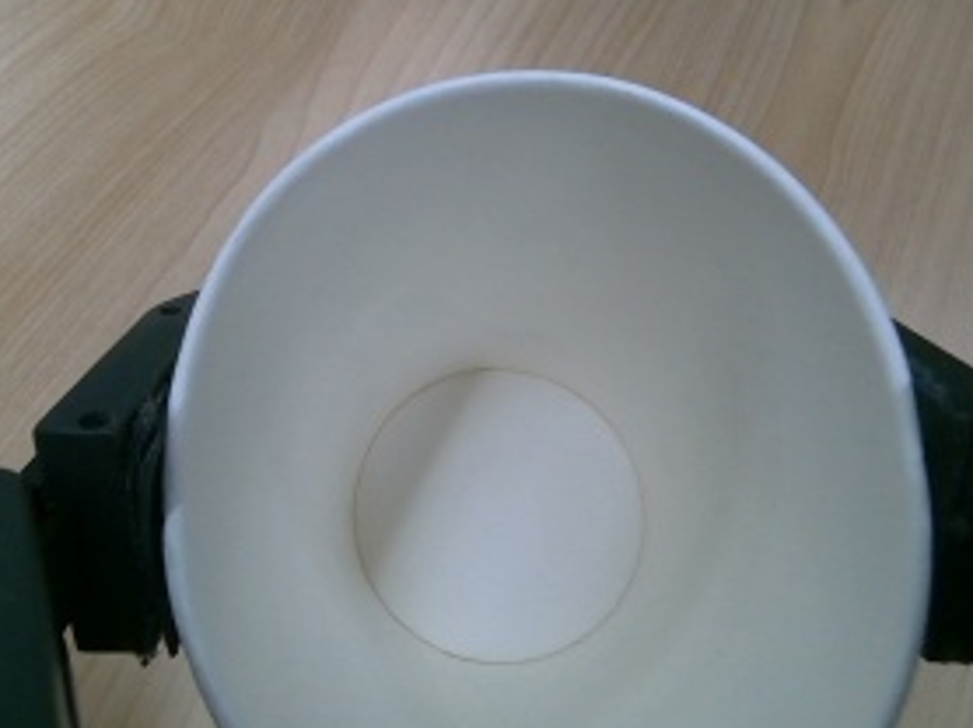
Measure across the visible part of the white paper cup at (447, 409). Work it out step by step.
Real span ≈ 7.0 cm
Endpoints: (173, 409), (911, 409)
Span in pixels = 911 - 173 = 738 px
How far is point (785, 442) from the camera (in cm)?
8.3
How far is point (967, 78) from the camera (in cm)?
22.9
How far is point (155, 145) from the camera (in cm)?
20.2
